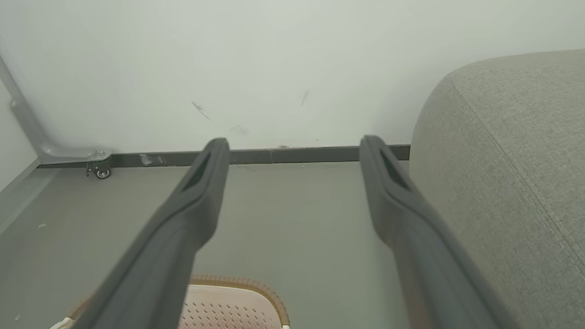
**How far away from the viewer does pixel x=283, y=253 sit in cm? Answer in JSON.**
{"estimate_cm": 69.6}

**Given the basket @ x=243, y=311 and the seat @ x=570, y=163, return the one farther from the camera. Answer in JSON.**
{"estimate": "basket"}

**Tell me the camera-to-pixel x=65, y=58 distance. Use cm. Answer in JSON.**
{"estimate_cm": 77.4}

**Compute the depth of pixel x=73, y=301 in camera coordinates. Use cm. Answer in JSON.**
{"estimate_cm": 62.7}

